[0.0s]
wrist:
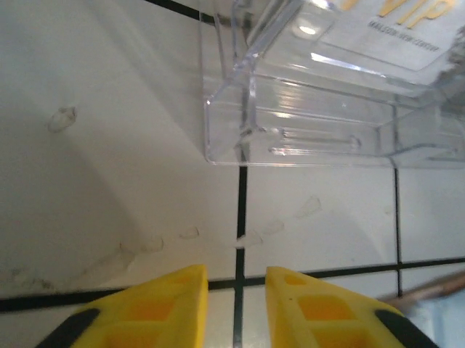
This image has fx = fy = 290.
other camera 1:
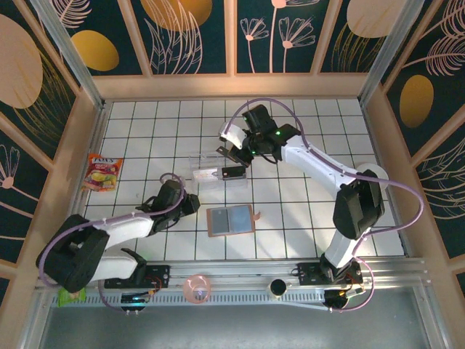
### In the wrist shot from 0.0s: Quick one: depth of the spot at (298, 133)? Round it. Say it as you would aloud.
thirteen centimetres

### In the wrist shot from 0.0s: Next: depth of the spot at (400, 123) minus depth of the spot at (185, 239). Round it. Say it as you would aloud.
seven centimetres

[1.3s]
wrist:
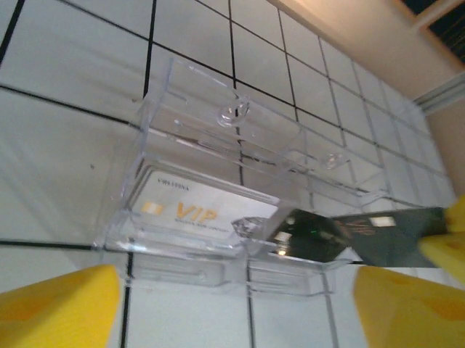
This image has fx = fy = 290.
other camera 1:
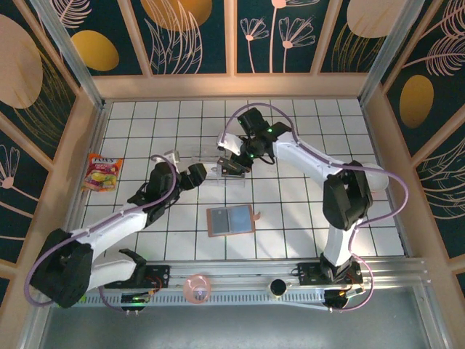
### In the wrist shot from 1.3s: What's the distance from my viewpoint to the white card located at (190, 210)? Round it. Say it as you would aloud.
eighteen centimetres

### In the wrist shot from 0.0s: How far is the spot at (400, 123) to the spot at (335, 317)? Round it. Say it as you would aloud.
thirteen centimetres

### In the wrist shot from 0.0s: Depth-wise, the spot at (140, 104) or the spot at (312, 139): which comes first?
the spot at (140, 104)

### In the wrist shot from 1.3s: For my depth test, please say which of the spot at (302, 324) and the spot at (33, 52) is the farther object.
the spot at (302, 324)

